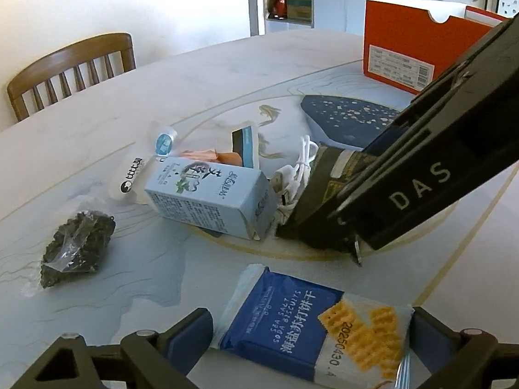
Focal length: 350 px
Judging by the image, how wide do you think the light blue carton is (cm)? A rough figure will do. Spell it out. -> Four centimetres
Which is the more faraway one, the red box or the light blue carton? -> The red box
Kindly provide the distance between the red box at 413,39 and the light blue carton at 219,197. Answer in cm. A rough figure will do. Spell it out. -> Thirty-two centimetres
